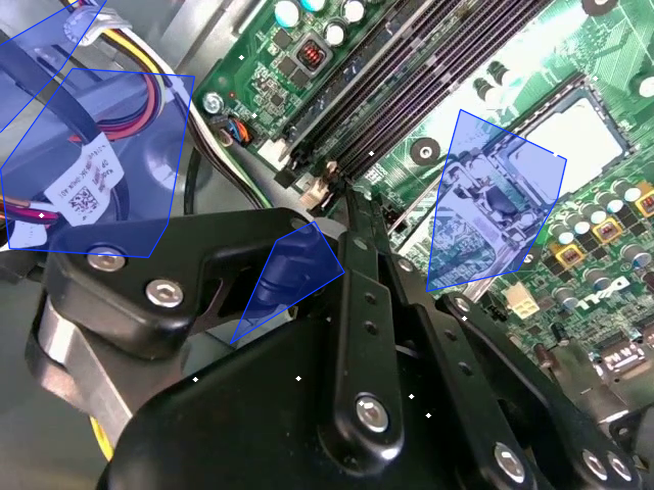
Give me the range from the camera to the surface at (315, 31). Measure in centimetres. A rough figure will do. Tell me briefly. In this image, the depth of the surface at (315, 31) is roughly 14 centimeters.
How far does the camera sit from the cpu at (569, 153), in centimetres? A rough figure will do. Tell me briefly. The distance between the lens and the cpu at (569, 153) is 16 centimeters.
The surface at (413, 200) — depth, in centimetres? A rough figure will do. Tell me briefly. The z-distance from the camera to the surface at (413, 200) is 18 centimeters.
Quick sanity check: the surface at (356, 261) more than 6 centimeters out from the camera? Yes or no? Yes.
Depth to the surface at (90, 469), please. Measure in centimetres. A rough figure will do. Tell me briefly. From the lens, the surface at (90, 469) is about 16 centimeters away.
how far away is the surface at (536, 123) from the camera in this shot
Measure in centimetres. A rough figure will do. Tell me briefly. Seen from the camera, the surface at (536, 123) lies at a depth of 15 centimeters.
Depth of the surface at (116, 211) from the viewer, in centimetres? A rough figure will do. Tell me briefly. The estimated depth of the surface at (116, 211) from the camera is 11 centimeters.
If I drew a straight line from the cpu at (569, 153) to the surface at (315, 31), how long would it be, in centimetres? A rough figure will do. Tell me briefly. Straight-line distance, the cpu at (569, 153) to the surface at (315, 31): 11 centimeters.
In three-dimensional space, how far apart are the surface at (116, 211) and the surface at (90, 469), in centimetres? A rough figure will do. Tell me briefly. Measured in 3D, the distance from the surface at (116, 211) to the surface at (90, 469) is 11 centimeters.
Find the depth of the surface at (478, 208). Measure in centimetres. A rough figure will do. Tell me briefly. The distance between the lens and the surface at (478, 208) is 17 centimeters.
